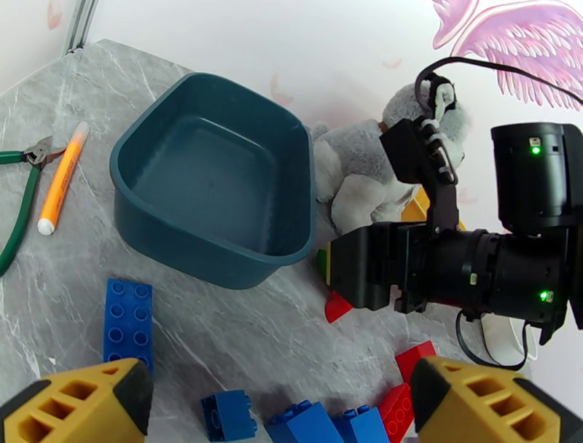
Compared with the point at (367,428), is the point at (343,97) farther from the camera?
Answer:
yes
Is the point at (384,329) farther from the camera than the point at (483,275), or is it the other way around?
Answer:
point at (384,329)
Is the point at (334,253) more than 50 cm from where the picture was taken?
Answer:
no
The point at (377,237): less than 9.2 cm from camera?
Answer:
no
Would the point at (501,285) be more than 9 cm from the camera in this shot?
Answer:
yes
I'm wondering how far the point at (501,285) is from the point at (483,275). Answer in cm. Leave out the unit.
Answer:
1.4
